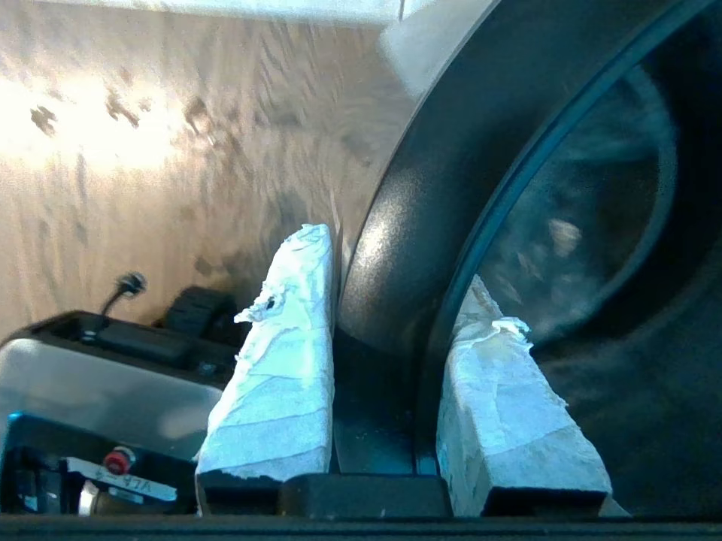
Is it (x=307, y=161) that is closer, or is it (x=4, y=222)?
(x=307, y=161)

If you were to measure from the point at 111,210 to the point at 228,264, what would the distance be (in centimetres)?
19.5

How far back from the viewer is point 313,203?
64.2 cm

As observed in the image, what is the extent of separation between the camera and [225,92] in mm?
619

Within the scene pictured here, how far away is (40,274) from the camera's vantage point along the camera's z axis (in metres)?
0.755

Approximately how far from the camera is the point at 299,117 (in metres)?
0.613

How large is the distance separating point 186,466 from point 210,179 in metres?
0.368

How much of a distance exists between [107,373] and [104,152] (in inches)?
14.09

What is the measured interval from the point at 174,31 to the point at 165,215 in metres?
0.243

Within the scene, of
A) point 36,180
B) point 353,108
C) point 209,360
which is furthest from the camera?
point 36,180

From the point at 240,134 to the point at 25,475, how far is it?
49.5 centimetres

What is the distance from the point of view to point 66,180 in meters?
0.694

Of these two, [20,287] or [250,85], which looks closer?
[250,85]

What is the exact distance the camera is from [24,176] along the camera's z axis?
0.703m

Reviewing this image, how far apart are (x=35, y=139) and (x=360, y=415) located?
0.769 meters

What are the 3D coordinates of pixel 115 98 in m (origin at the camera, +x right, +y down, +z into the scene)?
(-0.337, -0.236, 0.644)

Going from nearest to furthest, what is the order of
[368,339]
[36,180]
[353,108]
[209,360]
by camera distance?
[368,339], [209,360], [353,108], [36,180]

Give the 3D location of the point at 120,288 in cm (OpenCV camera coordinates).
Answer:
(-29.3, 2.3, 57.2)

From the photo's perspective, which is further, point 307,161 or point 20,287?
point 20,287

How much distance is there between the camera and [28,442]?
525 mm

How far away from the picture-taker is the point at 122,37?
61.9 centimetres

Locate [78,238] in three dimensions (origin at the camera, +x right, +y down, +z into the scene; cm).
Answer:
(-43.6, -4.9, 72.1)

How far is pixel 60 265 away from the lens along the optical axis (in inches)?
29.28
